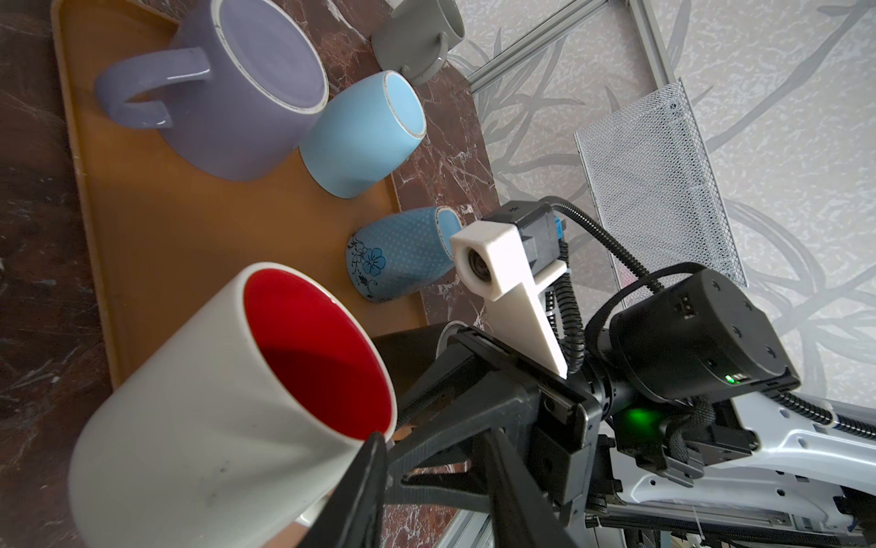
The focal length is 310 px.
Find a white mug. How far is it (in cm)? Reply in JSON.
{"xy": [229, 432], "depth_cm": 9.2}
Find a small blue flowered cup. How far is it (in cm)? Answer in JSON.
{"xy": [399, 255], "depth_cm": 27.9}
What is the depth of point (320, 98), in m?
0.215
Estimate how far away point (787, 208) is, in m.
0.541
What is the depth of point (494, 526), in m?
0.083
